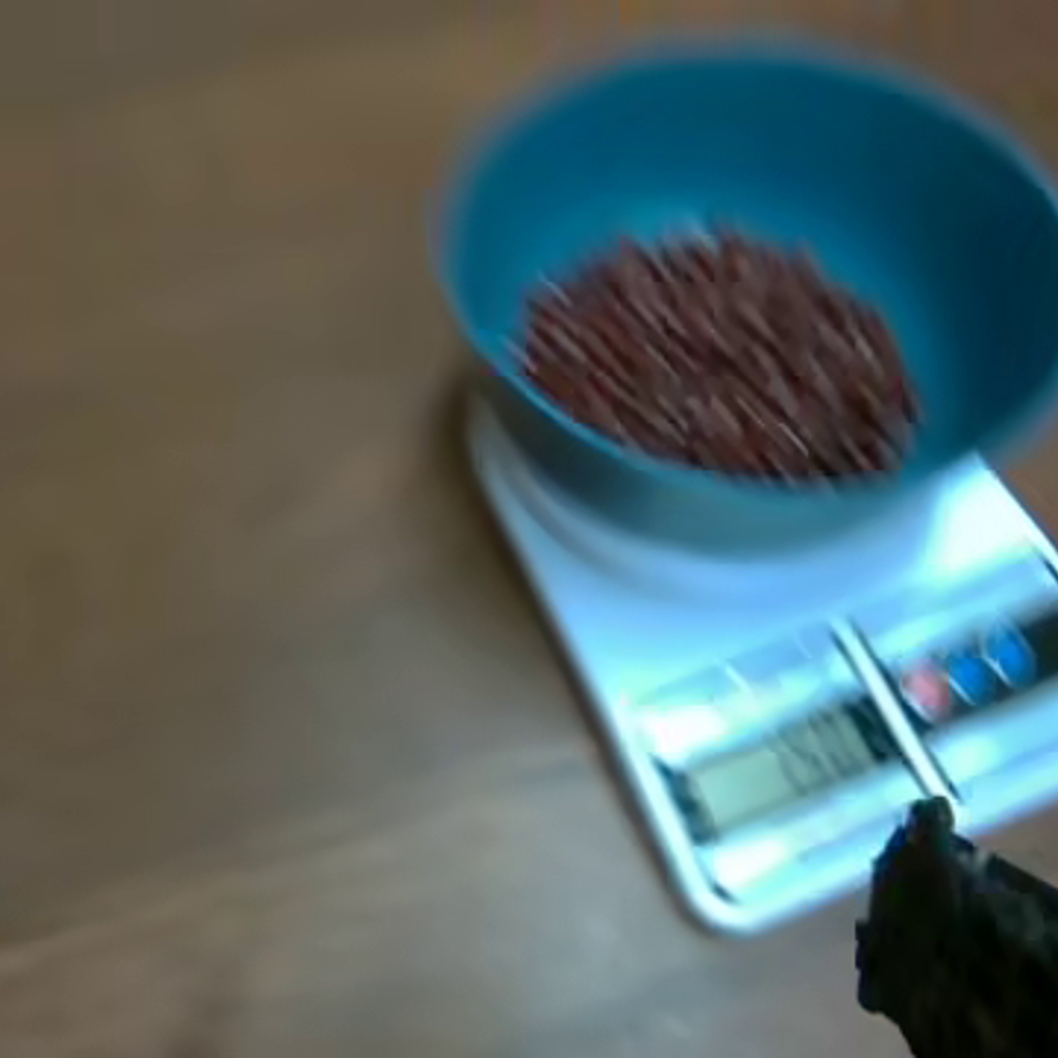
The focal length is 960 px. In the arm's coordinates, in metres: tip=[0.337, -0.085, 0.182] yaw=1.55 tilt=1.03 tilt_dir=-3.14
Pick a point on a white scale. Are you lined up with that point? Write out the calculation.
White scale: pixel (833, 680)
Going straight down, the gripper lands at: (455, 1037)
Offset right in the image ≈ 0.111 m
Offset up in the image ≈ 0.092 m
Image right, in the arm's axes = (cos(yaw), sin(yaw)) = (cos(1.55), sin(1.55)) = (0.021, 1.000)
Image up, in the arm's axes = (-sin(yaw), cos(yaw)) = (-1.000, 0.021)
Move = offset right × image right + offset up × image up = 0.111 × (0.021, 1.000) + 0.092 × (-1.000, 0.021) = (-0.090, 0.113) m
Target = tip + move = (0.337, -0.085) + (-0.090, 0.113) = (0.247, 0.028) m
Distance to move = √((-0.090)² + 0.113²) = 0.144 m
Lined up (within 0.02 m)? 0.144 ≥ 0.02, so no
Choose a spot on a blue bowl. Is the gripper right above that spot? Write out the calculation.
Blue bowl: pixel (789, 142)
Going straight down, the gripper lands at: (455, 1037)
Offset right in the image ≈ 0.110 m
Offset up in the image ≈ 0.253 m
Image right, in the arm's axes = (cos(yaw), sin(yaw)) = (cos(1.55), sin(1.55)) = (0.021, 1.000)
Image up, in the arm's axes = (-sin(yaw), cos(yaw)) = (-1.000, 0.021)
Move = offset right × image right + offset up × image up = 0.110 × (0.021, 1.000) + 0.253 × (-1.000, 0.021) = (-0.251, 0.115) m
Target = tip + move = (0.337, -0.085) + (-0.251, 0.115) = (0.086, 0.030) m
Distance to move = √((-0.251)² + 0.115²) = 0.276 m
Lined up (within 0.02 m)? 0.276 ≥ 0.02, so no
